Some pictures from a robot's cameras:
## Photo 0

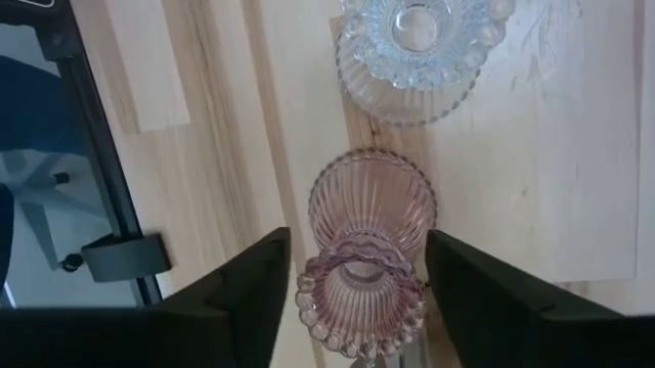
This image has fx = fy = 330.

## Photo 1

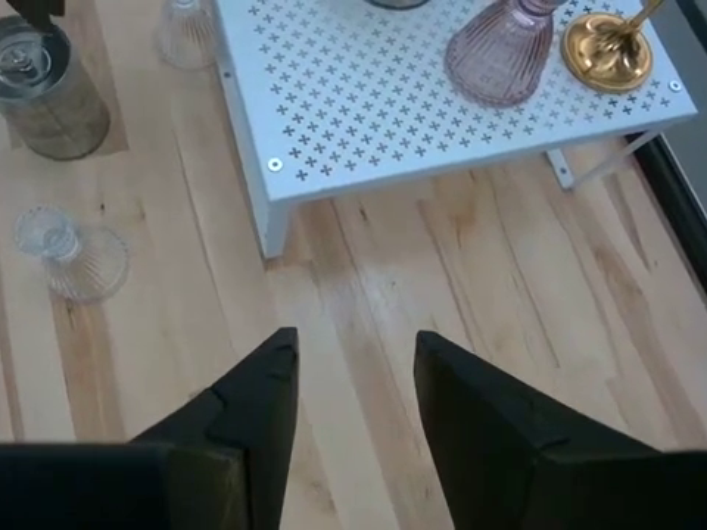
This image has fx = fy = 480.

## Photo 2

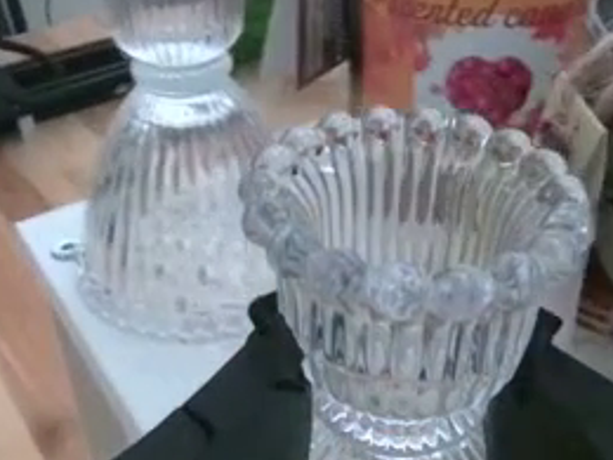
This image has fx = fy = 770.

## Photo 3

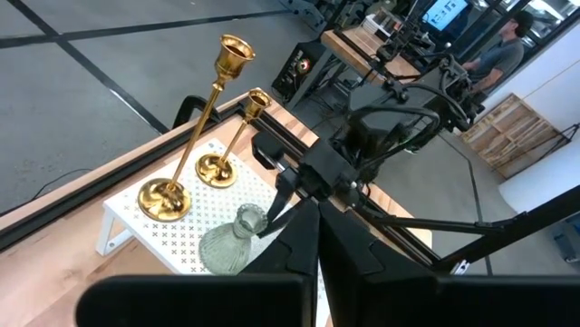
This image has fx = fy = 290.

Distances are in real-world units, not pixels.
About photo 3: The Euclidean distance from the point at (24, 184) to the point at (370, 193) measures 144.6 cm.
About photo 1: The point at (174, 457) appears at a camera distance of 3.5 cm.
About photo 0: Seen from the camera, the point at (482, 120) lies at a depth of 16.1 cm.
